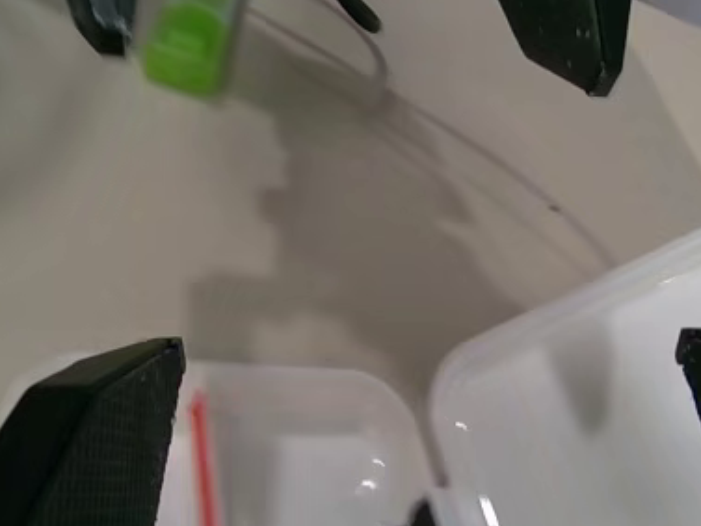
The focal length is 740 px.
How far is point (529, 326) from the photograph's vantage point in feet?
0.603

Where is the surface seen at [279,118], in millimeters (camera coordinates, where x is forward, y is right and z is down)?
(275, -26, -53)

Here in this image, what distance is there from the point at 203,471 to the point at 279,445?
0.070 ft

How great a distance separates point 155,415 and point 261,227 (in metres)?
0.142

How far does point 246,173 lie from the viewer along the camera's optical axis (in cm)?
24.7

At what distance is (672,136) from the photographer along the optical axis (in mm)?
389

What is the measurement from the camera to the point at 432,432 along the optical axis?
0.199m

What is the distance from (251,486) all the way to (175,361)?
0.089 m

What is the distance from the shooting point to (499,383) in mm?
182

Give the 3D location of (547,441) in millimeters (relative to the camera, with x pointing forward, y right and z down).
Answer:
(167, 46, 41)

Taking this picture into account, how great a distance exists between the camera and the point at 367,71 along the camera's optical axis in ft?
1.050

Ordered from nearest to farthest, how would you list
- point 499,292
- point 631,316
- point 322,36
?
point 631,316 → point 499,292 → point 322,36

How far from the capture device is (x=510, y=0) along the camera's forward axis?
157mm

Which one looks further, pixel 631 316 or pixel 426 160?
pixel 426 160

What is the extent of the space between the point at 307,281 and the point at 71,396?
14.9 centimetres

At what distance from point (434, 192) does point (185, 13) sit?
10.8 cm

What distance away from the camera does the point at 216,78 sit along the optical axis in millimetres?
273

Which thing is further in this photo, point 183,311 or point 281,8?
point 281,8

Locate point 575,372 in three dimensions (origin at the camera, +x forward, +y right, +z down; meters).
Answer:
(0.171, 0.053, 0.026)

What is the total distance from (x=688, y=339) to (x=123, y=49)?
0.296ft

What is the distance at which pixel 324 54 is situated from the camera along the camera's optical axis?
31.5cm

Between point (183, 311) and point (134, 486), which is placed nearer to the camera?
point (134, 486)

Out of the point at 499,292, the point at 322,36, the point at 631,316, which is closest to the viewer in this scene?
the point at 631,316
